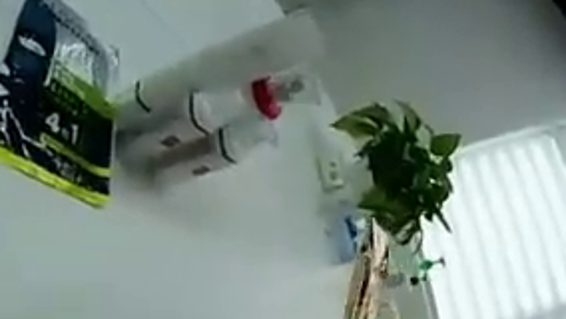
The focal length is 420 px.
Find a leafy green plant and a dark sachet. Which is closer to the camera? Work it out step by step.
Leafy green plant: pixel (401, 168), depth ≈ 103.6 cm
Dark sachet: pixel (54, 100), depth ≈ 25.1 cm
Compare the depths: 25.1 < 103.6
Answer: dark sachet
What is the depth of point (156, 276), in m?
0.321
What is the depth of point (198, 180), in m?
0.443
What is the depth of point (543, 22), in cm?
265.8
